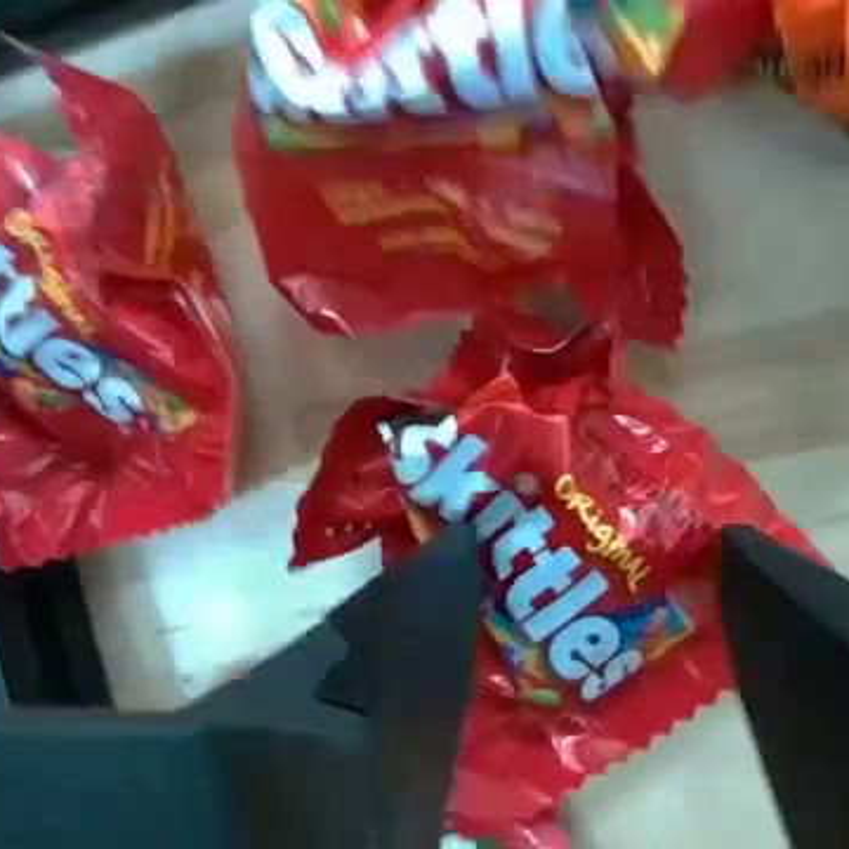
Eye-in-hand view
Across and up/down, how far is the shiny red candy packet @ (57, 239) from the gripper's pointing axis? 7.8cm left and 4.4cm up
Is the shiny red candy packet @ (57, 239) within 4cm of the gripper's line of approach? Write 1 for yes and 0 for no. 0
